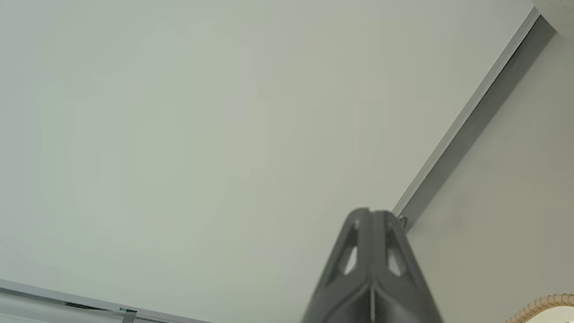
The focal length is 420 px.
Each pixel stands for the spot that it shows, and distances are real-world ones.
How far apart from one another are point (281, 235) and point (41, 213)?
46.7 centimetres

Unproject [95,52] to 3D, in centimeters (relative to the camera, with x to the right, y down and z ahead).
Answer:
(-29.3, -16.8, 72.9)

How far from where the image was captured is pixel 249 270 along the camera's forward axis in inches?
38.15

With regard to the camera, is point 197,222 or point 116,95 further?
point 197,222

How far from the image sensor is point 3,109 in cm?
76.7

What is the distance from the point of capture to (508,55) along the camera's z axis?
2.354 ft

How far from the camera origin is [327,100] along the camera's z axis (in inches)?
30.19

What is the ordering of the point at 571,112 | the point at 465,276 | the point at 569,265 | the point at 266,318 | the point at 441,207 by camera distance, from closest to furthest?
the point at 569,265 → the point at 571,112 → the point at 465,276 → the point at 441,207 → the point at 266,318

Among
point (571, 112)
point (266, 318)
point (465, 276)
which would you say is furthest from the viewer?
point (266, 318)

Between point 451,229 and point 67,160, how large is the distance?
2.427 ft

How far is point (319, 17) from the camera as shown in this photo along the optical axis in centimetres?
70.2

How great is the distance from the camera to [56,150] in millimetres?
810

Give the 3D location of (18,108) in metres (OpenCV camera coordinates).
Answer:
(-0.436, -0.083, 0.766)

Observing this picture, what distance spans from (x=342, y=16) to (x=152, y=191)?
486mm

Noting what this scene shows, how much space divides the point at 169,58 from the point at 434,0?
0.441 meters

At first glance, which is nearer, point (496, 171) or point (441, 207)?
point (496, 171)

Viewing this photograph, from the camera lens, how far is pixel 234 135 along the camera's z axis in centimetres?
80.3

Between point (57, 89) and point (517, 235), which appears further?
point (57, 89)

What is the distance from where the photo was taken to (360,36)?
713 millimetres

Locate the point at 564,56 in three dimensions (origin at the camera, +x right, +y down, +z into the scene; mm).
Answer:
(485, -191, 681)

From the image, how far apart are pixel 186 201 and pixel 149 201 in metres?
0.071

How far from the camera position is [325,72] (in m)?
0.743

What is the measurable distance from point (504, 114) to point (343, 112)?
0.325 meters
